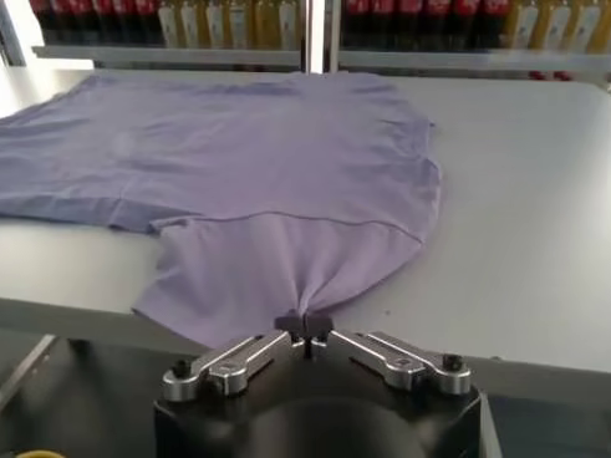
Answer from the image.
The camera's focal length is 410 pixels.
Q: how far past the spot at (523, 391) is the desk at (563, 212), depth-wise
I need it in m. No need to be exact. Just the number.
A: 0.13
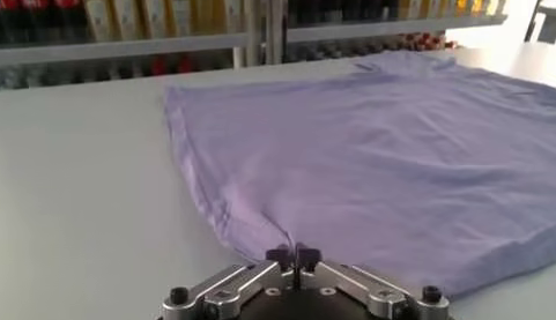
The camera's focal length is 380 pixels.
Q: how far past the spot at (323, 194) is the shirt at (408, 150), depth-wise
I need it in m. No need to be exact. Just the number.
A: 0.07
